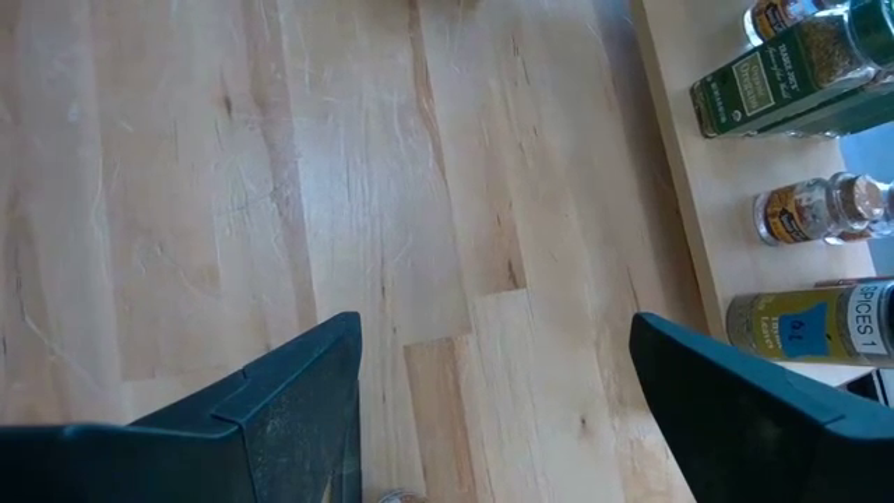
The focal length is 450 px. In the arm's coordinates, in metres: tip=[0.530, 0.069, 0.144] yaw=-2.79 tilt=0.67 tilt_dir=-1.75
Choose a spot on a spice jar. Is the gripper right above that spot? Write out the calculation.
Spice jar: pixel (817, 208)
Spot straight below the gripper: (371, 338)
Gap right in the picture ≈ 0.271 m
Gap up in the picture ≈ 0.084 m
Picture right, in the arm's axes = (cos(yaw), sin(yaw)) = (cos(-2.79), sin(-2.79)) = (-0.939, -0.344)
Picture up, in the arm's axes = (-sin(yaw), cos(yaw)) = (0.344, -0.939)
Move = gap right × picture right + gap up × picture up = 0.271 × (-0.939, -0.344) + 0.084 × (0.344, -0.939) = (-0.226, -0.172) m
Goal = tip + move = (0.530, 0.069) + (-0.226, -0.172) = (0.304, -0.103) m
Distance to move = √((-0.226)² + (-0.172)²) = 0.284 m
Lined up (within 0.02 m)? 0.284 ≥ 0.02, so no
